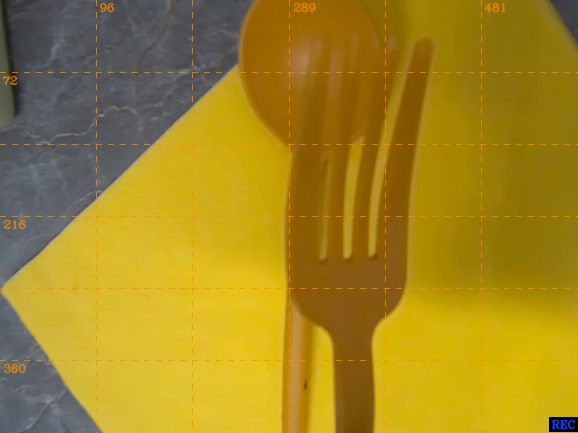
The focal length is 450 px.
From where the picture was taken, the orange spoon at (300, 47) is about 12.2 centimetres away.
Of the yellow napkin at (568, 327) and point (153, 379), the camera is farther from point (153, 379).
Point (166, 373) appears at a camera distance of 17.2 centimetres.
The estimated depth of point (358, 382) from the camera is 8.2 centimetres.
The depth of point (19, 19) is 16.7 centimetres.
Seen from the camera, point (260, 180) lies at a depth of 14.6 centimetres.
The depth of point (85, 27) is 15.9 centimetres.
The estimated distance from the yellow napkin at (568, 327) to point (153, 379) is 14.3 centimetres.
